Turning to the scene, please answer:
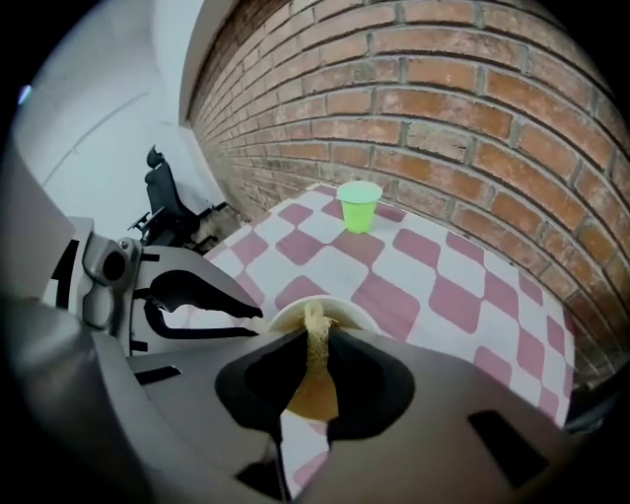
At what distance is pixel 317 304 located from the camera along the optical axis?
11.7cm

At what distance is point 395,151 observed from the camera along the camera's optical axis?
246 mm

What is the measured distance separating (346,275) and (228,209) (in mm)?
2585

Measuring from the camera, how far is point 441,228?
257mm

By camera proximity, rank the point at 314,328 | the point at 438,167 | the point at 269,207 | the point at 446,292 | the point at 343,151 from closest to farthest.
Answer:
1. the point at 314,328
2. the point at 446,292
3. the point at 438,167
4. the point at 343,151
5. the point at 269,207

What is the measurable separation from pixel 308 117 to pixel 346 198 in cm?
29.7

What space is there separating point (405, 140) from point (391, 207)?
149 millimetres

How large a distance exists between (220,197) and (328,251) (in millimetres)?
2674

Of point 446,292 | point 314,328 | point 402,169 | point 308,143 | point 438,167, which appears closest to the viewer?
point 314,328

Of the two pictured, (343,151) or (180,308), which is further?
(343,151)

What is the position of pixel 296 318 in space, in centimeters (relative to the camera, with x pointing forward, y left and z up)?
(12.1, 1.6, -5.7)

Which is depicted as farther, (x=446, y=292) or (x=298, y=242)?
(x=298, y=242)

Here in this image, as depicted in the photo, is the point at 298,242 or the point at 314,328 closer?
the point at 314,328

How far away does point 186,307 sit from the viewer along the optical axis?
0.226 meters

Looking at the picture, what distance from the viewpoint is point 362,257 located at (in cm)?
24.2

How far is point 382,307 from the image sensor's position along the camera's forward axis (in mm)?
183

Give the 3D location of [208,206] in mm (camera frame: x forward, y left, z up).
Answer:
(2158, 1796, 773)

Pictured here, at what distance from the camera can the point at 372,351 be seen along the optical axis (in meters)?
0.065

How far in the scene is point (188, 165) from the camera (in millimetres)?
1624

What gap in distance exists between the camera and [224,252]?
31.1cm

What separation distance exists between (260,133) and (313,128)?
0.320 m

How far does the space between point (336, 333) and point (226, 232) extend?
209.2cm

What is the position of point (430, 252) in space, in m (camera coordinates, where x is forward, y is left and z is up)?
(0.224, -0.203, -0.001)
